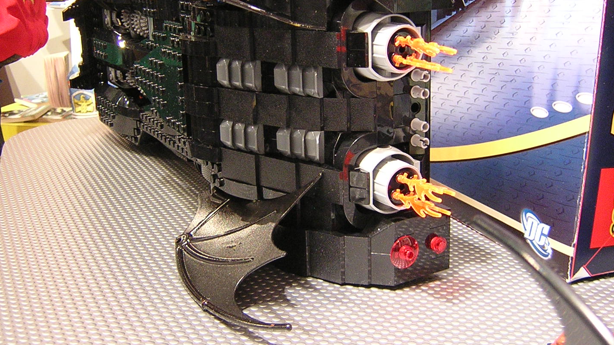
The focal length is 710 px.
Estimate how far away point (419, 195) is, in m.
0.311
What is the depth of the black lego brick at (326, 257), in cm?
34.7
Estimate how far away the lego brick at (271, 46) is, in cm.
34.5
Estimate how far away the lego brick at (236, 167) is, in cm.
36.9
